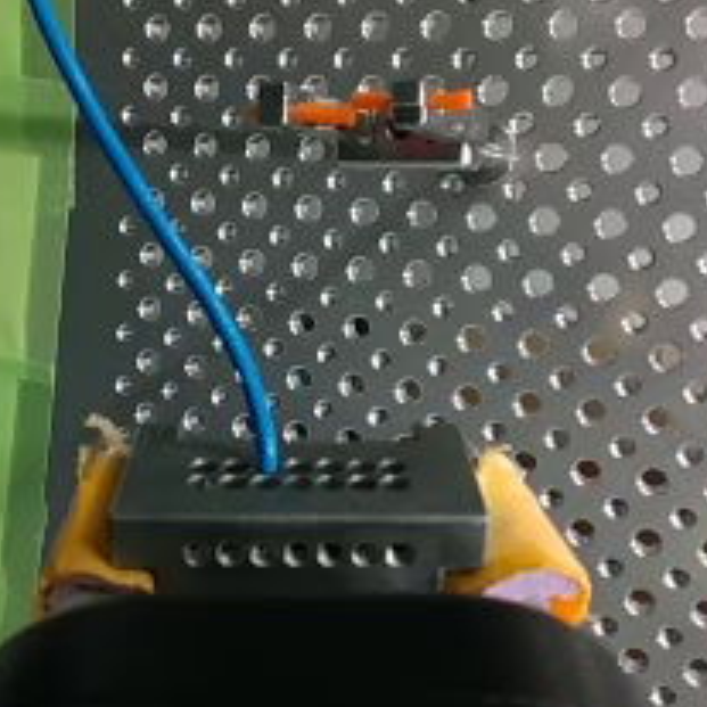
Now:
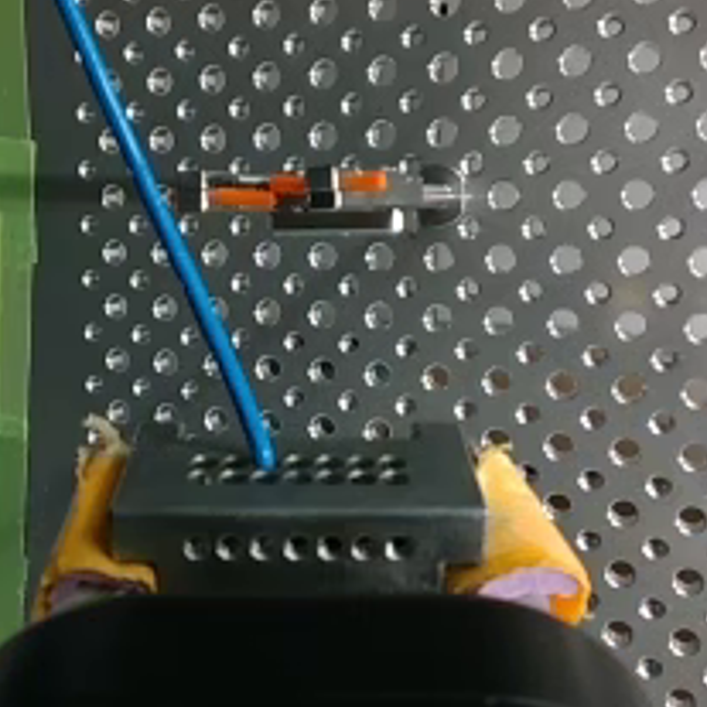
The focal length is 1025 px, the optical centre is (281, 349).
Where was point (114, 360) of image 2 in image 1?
[146, 309]
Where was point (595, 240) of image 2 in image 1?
[642, 206]
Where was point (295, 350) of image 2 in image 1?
[331, 305]
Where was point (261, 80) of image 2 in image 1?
[312, 30]
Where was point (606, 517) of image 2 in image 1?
[635, 485]
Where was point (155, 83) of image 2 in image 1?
[204, 30]
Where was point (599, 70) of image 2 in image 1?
[656, 32]
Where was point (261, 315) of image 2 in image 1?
[298, 269]
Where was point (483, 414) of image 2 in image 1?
[517, 377]
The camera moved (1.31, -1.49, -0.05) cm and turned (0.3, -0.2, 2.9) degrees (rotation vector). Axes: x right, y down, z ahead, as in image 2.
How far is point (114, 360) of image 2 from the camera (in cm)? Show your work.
In image 1: (146, 309)
Lens distortion: small
Corrected for the turn = (146, 309) rotated by (-0.3, 0.2, -2.9) degrees = (148, 321)
Disparity in y = 321 - 360 = -39 px
Pixels from centre = 321 - 349 = -28 px
Depth = (focal length * move down - pixels from centre * move ahead) / disparity = (1025 * (-1.49) - (-28) * (-0.05)) / (-39) = (-1527.25 - 1.4) / (-39) = -1528.65 / (-39) = 39.2 cm
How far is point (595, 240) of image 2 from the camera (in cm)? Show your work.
In image 1: (642, 206)
Lens distortion: small
Corrected for the turn = (642, 206) rotated by (-0.3, 0.2, -2.9) degrees = (638, 193)
Disparity in y = 193 - 240 = -47 px
Pixels from centre = 193 - 349 = -156 px
Depth = (focal length * move down - pixels from centre * move ahead) / disparity = (1025 * (-1.49) - (-156) * (-0.05)) / (-47) = (-1527.25 - 7.8) / (-47) = -1535.05 / (-47) = 32.7 cm
